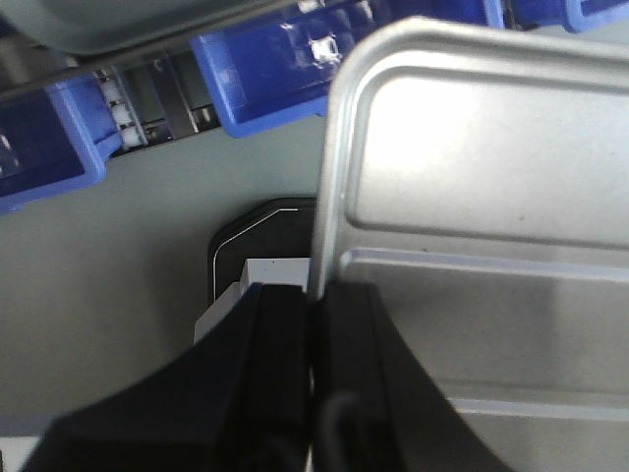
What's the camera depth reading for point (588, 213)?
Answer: It's roughly 13.2 cm from the lens.
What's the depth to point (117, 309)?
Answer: That's 96.8 cm.
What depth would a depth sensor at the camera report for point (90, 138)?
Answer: 74.2 cm from the camera.
